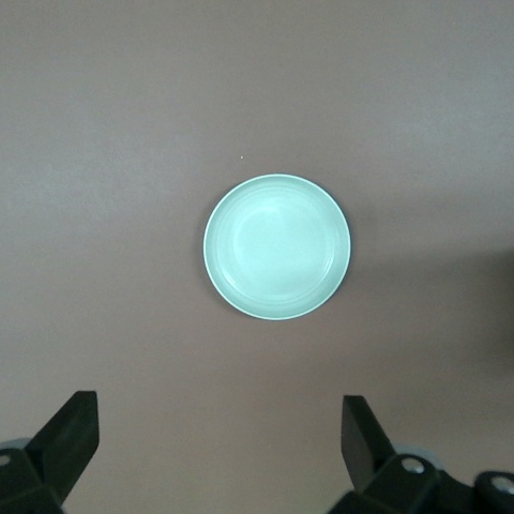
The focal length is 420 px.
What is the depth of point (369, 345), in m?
0.553
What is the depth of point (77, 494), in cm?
62.3
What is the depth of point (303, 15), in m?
0.499
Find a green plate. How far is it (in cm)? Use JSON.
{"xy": [277, 235], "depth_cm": 53.7}
